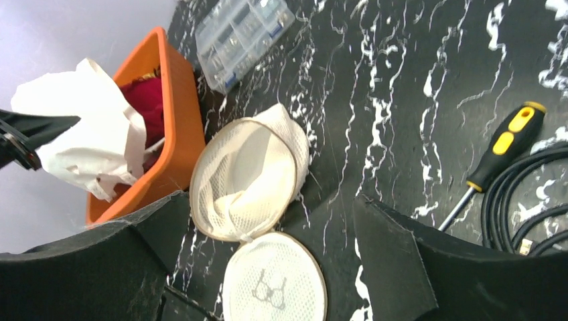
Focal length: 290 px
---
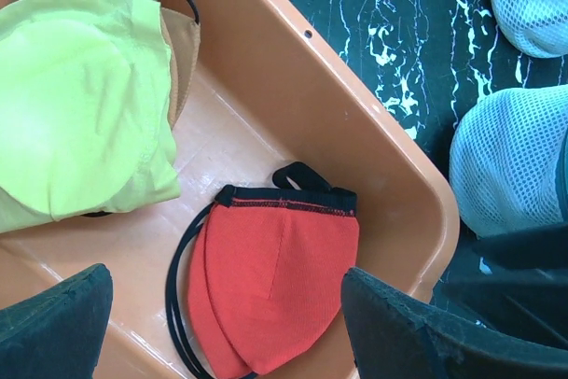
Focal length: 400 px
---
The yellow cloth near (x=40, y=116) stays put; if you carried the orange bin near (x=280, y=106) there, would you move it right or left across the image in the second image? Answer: left
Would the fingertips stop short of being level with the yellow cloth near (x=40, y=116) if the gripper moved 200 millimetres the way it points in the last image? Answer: nope
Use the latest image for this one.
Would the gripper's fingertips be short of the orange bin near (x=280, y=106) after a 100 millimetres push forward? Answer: yep
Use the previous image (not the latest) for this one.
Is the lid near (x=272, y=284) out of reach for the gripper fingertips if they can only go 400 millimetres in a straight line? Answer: nope
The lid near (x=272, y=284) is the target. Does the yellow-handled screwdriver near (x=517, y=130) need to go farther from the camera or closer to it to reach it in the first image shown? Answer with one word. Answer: farther
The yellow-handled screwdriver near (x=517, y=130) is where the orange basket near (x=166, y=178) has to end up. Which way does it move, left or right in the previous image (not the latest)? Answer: right
